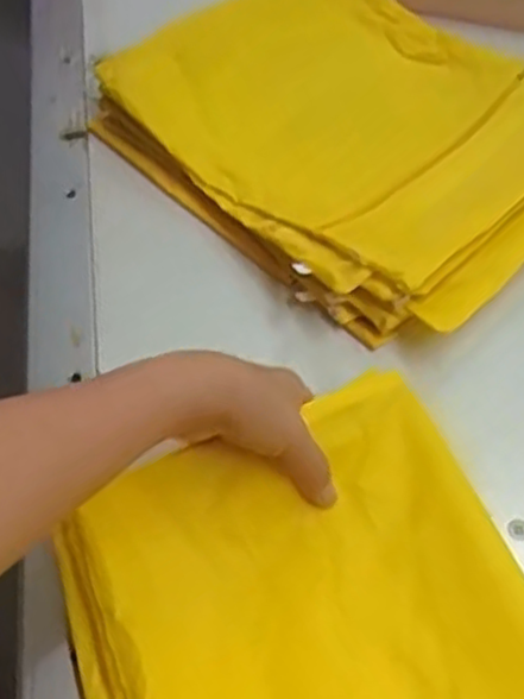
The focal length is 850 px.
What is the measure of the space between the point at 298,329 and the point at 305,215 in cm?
8.7

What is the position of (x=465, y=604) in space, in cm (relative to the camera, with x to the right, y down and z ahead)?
(11.2, 14.0, 46.6)

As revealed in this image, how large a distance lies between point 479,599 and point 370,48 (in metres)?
0.513

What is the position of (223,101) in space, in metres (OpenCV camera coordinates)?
(-0.033, -0.211, 0.726)

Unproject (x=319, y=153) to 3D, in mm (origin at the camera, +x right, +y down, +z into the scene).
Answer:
(46, -158, 688)

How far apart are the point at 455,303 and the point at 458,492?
144 millimetres

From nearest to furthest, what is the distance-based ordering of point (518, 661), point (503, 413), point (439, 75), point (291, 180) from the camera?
point (518, 661) < point (503, 413) < point (291, 180) < point (439, 75)

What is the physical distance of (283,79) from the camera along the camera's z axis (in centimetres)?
74.6

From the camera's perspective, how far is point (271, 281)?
0.643 metres

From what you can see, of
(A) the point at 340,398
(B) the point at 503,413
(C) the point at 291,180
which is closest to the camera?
(A) the point at 340,398

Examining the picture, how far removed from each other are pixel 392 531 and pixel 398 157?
0.320 meters

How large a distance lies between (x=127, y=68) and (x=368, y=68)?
0.211 metres

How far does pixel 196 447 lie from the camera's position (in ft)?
1.609

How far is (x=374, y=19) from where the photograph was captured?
0.791 metres

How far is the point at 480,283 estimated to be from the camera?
0.590 m

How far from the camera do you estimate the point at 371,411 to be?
506mm

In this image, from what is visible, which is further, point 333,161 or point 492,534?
point 333,161

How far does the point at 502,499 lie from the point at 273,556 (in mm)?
155

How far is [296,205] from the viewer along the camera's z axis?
64.2cm

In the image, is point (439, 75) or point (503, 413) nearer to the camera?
point (503, 413)

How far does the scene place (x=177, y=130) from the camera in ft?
2.301

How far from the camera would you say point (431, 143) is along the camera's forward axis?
0.684 m
